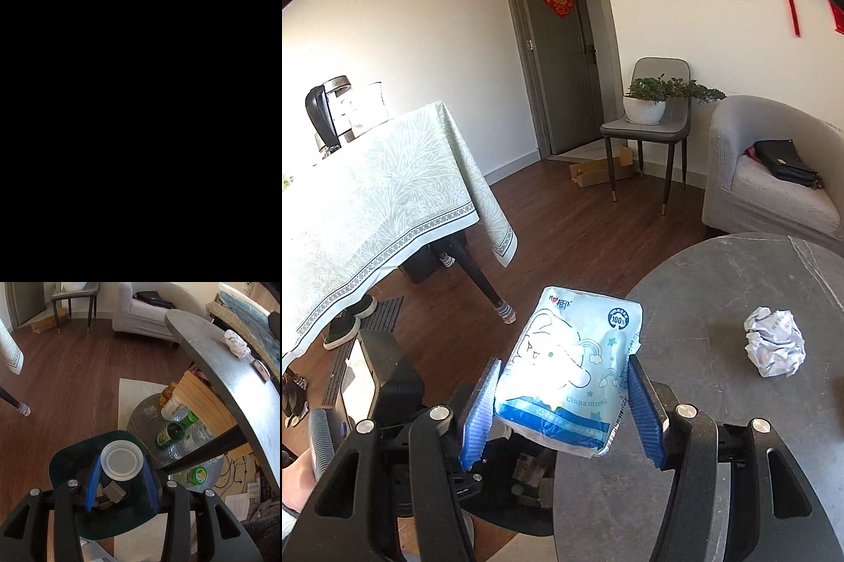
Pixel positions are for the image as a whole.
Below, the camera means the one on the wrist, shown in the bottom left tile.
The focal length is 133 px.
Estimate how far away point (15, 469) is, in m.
0.459
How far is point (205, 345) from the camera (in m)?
0.114
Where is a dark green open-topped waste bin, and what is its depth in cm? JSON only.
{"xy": [62, 465], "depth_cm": 29.6}
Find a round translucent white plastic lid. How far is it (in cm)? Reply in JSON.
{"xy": [122, 460], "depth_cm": 12.7}
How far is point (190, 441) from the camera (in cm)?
33.7
